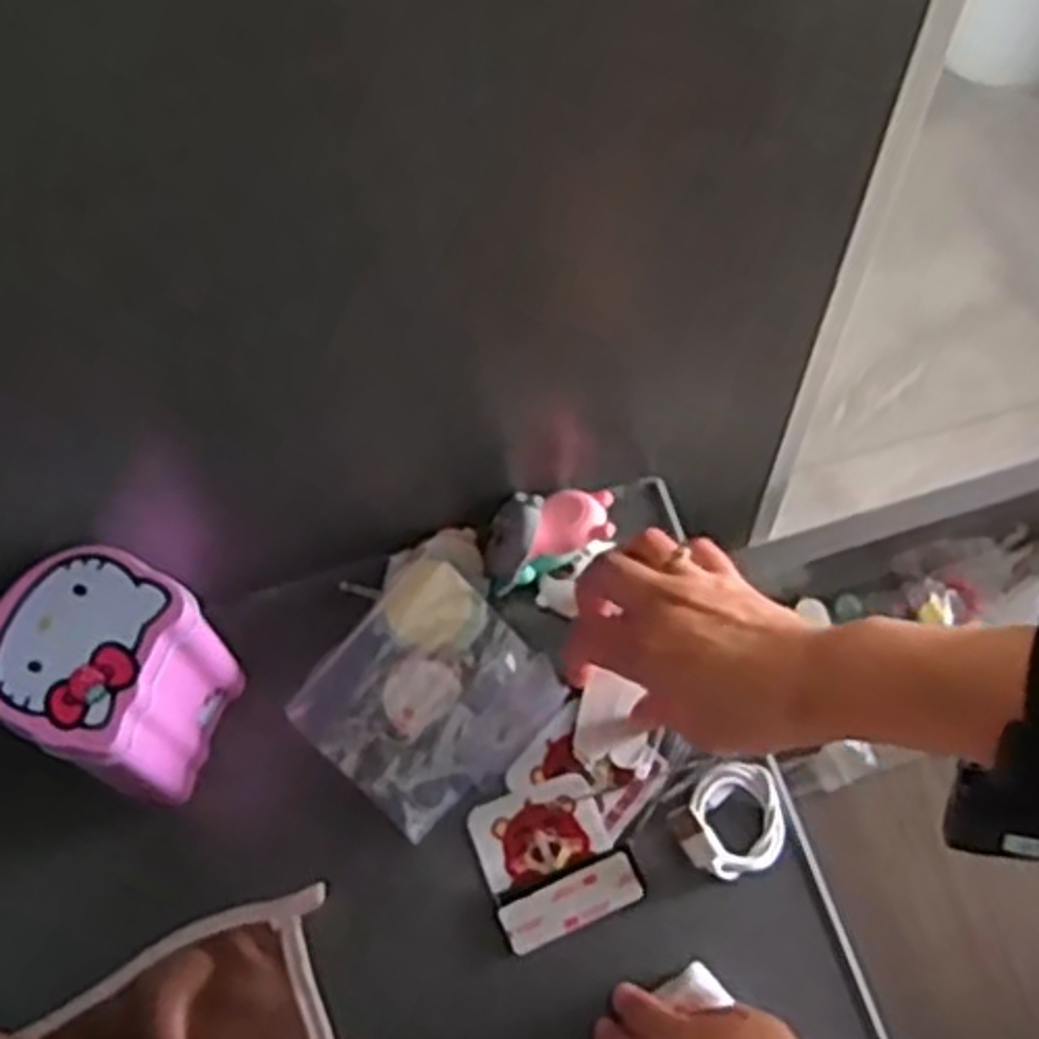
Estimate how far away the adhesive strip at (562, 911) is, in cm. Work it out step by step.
Edges: (502, 935), (637, 870)
True size ≈ 6.5 cm
Apparent size = √((637 − 502)² + (935 − 870)²) = 150 px
Focal length ≈ 1160 px
Distance = focal length × true size ÷ apparent size = 1160 × 6.5 ÷ 150 = 50.3 cm
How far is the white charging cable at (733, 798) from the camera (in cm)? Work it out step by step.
Edges: (728, 760), (728, 884)
True size ≈ 5.4 cm
Apparent size = 884 − 760 = 124 px
Distance = focal length × true size ÷ apparent size = 1160 × 5.4 ÷ 124 = 50.5 cm
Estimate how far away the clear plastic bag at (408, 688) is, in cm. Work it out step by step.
Edges: (475, 541), (292, 727)
True size ≈ 11.9 cm
Apparent size = √((475 − 292)² + (727 − 541)²) = 261 px
Distance = focal length × true size ÷ apparent size = 1160 × 11.9 ÷ 261 = 52.9 cm
